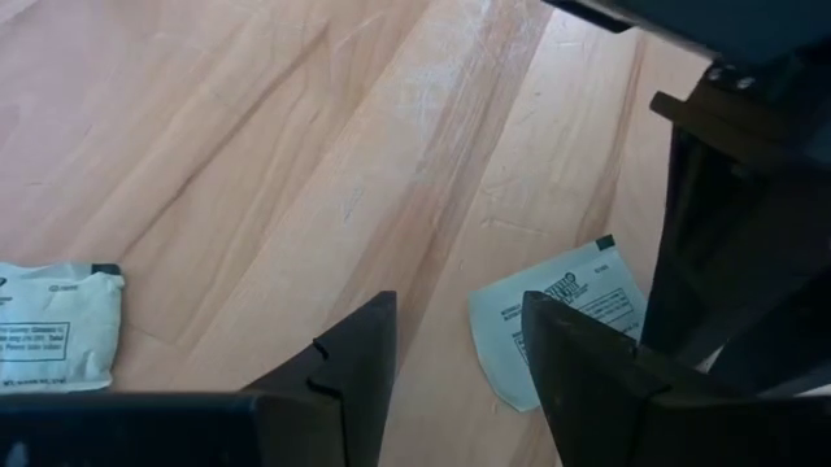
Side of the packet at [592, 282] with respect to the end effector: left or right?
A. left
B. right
B
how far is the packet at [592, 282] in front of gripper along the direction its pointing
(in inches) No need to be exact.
1 inch
